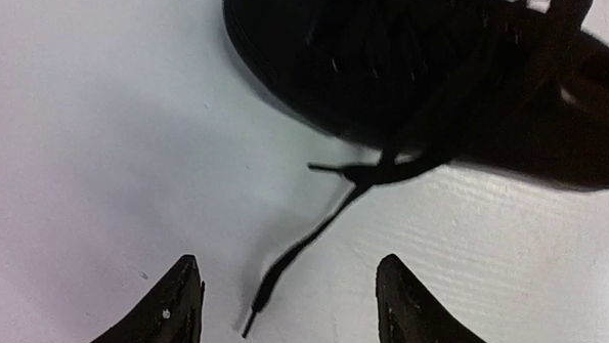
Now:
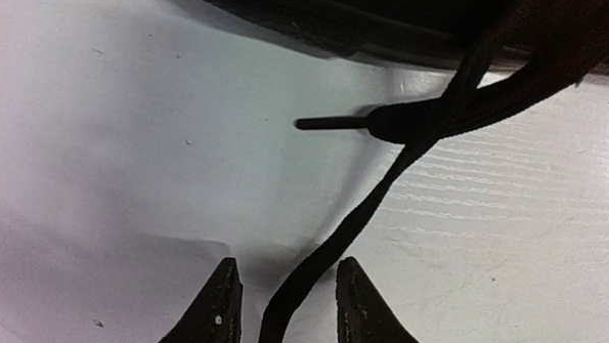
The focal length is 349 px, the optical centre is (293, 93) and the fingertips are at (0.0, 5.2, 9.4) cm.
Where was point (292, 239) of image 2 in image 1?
[291, 227]
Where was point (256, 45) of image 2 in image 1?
[295, 123]
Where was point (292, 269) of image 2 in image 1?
[289, 244]
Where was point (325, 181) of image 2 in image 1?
[316, 199]
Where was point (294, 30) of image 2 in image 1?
[314, 119]
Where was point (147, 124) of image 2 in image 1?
[225, 152]
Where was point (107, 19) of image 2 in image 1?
[214, 89]
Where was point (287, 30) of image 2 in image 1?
[311, 118]
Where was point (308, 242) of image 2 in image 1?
[299, 230]
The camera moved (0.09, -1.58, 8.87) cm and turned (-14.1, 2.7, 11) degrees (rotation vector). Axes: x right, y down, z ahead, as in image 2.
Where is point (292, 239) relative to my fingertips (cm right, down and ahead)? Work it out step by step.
Match in image 1: (291, 227)
Lens distortion: small
Corrected for the turn = (291, 227) rotated by (14.1, -2.7, -11) degrees = (291, 135)
Disparity in y = 135 - 239 = -104 px
Pixels from centre = 135 - 93 = 42 px
Depth = (focal length * move down - pixels from centre * move ahead) / disparity = (349 * (-1.58) - 42 * 8.87) / (-104) = (-551.42 - 372.54) / (-104) = -923.96 / (-104) = 8.9 cm
Right of the camera ~ 0.0 cm
Down from the camera ~ 3.9 cm
From the fingertips = (right, down, depth) - fingertips = (0.0, 3.9, 8.9) - (0.0, 5.2, 9.4) = (0.0, -1.3, -0.5) cm
Between the fingers? maybe
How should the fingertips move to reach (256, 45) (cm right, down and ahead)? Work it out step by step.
Match in image 1: (295, 123)
Lens distortion: small
Corrected for the turn = (295, 123) rotated by (14.1, -2.7, -11) degrees = (276, 38)
Disparity in x = 276 - 256 = 20 px
Pixels from centre = 276 - 293 = -17 px
Depth = (focal length * move right - pixels from centre * move ahead) / disparity = (349 * 0.09 - (-17) * 8.87) / 20 = (31.41 - (-150.79)) / 20 = 182.2 / 20 = 9.1 cm
Right of the camera = (x - centre x) * depth / focal length = (256 - 293) * 9.1 / 349 = -1.0 cm
Down from the camera = (y - centre y) * depth / focal length = (45 - 93) * 9.1 / 349 = -1.3 cm
From the fingertips = (right, down, depth) - fingertips = (-1.0, -1.3, 9.1) - (0.0, 5.2, 9.4) = (-1.0, -6.5, -0.3) cm
Between the fingers? no
